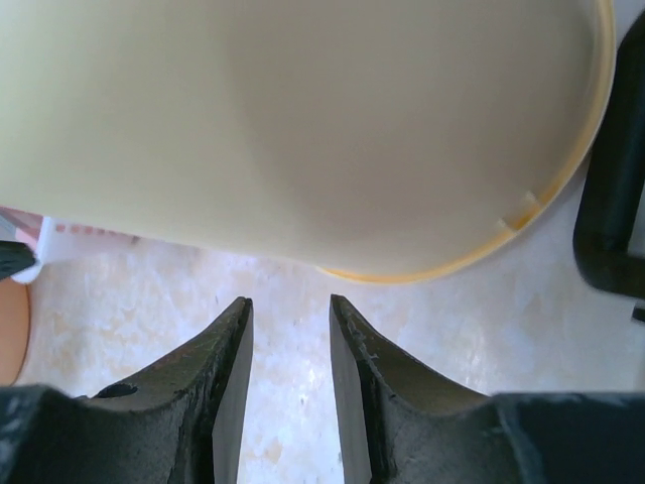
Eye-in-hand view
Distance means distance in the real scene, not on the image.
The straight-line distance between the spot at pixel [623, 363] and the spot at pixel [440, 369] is 0.088 m.
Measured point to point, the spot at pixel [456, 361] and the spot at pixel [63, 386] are 0.456 m apart.
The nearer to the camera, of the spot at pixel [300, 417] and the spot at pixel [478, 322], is the spot at pixel [478, 322].
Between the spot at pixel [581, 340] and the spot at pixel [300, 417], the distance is 0.182 m.
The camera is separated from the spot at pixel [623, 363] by 0.208 m.
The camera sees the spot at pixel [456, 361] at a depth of 0.250 m.
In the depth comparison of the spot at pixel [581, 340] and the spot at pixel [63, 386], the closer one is the spot at pixel [581, 340].
